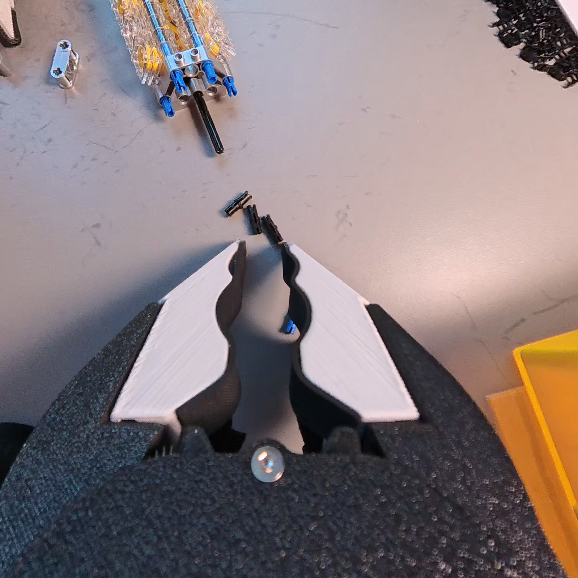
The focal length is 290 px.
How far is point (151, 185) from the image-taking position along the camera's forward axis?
0.150 metres

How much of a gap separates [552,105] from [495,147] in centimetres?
4.7

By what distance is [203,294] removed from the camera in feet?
0.321

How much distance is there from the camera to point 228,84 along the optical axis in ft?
0.488

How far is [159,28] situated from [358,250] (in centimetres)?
14.8

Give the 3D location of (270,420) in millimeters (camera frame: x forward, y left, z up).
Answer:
(146, 10, -64)

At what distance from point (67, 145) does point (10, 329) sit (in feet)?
0.329

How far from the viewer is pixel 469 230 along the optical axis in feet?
0.552

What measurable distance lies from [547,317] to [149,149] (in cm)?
23.3

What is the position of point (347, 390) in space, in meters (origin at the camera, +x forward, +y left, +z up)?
(0.071, -0.013, -0.024)

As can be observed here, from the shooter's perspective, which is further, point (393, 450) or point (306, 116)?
point (306, 116)

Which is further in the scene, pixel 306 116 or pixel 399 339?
pixel 306 116

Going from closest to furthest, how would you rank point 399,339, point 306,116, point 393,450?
point 393,450
point 399,339
point 306,116

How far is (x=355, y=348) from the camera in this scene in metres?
0.082

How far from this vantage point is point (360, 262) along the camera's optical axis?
0.159 m

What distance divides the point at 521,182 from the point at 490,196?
0.021m

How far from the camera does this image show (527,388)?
0.155 m

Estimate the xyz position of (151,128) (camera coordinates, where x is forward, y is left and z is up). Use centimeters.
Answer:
(15.3, 7.7, 8.9)

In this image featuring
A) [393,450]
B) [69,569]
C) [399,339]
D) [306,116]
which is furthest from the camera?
[306,116]

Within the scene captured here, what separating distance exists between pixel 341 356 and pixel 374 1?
0.727 feet

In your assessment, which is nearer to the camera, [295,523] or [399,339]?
[295,523]

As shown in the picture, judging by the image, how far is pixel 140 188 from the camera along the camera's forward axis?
0.149 metres

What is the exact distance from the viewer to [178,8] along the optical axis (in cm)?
13.7
